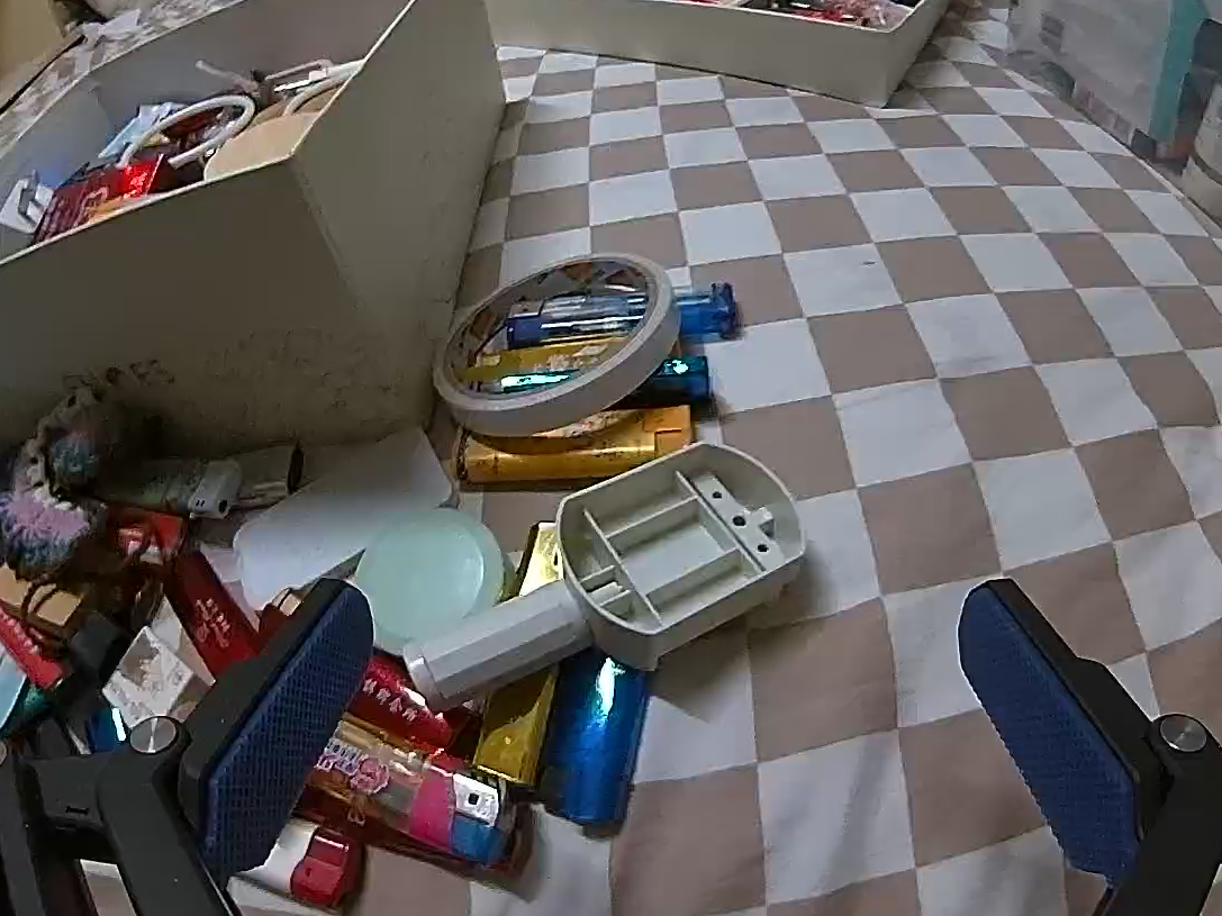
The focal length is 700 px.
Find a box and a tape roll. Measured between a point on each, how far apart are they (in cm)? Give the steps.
Box: pixel (279, 299), depth ≈ 18.1 cm
Tape roll: pixel (616, 375), depth ≈ 20.4 cm
Offset across the image ≈ 10.2 cm
Depth offset = 20.4 − 18.1 = 2.3 cm
Total distance = √(offset across the image² + depth offset²) = √(10.2² + 2.3²) = 10.5 cm
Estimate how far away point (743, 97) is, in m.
0.379
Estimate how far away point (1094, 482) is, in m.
0.193
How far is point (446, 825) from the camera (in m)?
0.132
